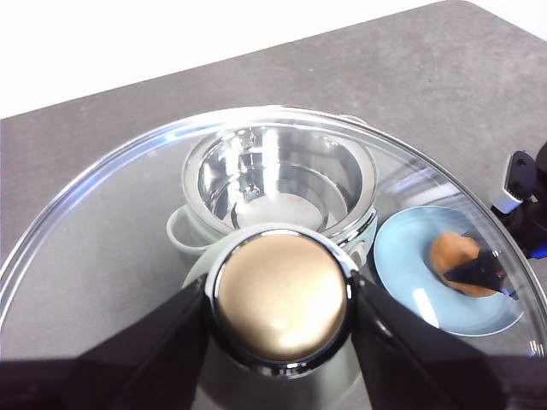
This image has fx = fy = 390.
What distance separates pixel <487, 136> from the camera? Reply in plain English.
0.706 m or so.
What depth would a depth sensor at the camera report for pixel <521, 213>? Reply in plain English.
0.392 m.
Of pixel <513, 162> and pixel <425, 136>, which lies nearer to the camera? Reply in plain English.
Pixel <513, 162> is closest.
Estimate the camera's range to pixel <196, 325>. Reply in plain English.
Pixel <196, 325> sits about 0.106 m away.
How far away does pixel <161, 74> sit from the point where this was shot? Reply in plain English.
The camera is 0.841 m from pixel <161, 74>.
